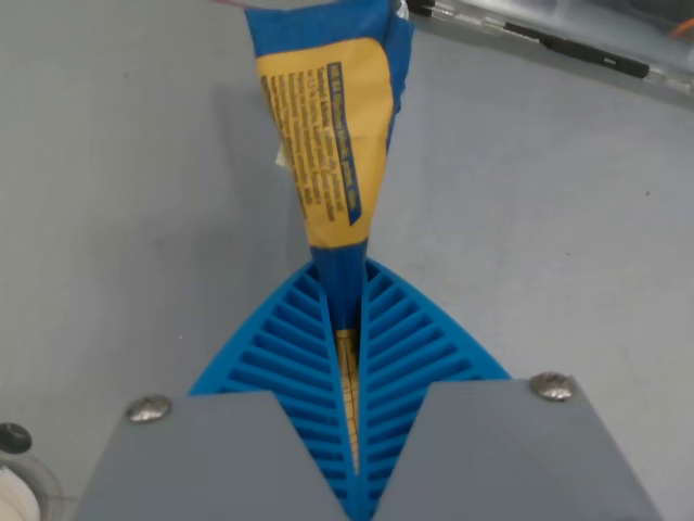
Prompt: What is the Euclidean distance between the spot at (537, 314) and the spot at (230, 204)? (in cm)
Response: ~13.7 cm

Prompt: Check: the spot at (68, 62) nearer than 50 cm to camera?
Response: yes

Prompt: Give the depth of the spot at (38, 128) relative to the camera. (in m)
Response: ~0.244 m

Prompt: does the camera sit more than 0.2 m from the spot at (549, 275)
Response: yes

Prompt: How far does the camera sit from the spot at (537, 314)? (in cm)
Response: ~28.1 cm

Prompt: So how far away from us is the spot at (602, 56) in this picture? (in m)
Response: ~0.226 m

